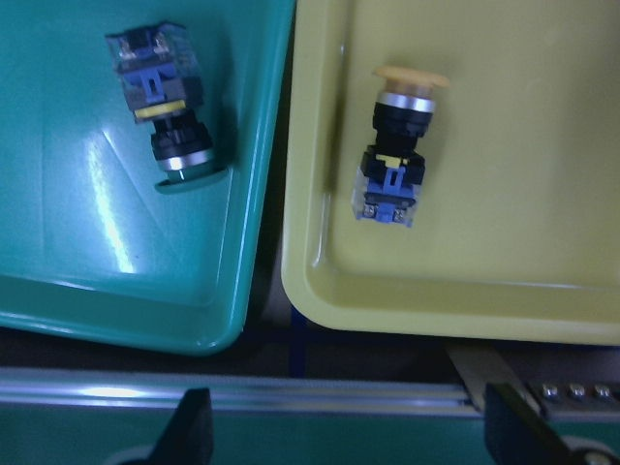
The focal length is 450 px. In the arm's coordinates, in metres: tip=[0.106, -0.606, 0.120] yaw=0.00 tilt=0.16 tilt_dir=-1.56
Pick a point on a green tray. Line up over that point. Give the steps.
Green tray: pixel (112, 261)
Where the gripper would land: (332, 285)
Gap right in the image ≈ -0.132 m
Gap up in the image ≈ 0.013 m
Image right, in the arm's axes = (cos(yaw), sin(yaw)) = (cos(0.00), sin(0.00)) = (1.000, 0.000)
Image up, in the arm's axes = (-sin(yaw), cos(yaw)) = (0.000, 1.000)
Move = gap right × image right + gap up × image up = -0.132 × (1.000, 0.000) + 0.013 × (0.000, 1.000) = (-0.132, 0.013) m
Goal = tip + move = (0.106, -0.606) + (-0.132, 0.013) = (-0.026, -0.593) m
Distance to move = √((-0.132)² + 0.013²) = 0.133 m
Lined up to begin with (within 0.02 m)? 0.133 ≥ 0.02, so no
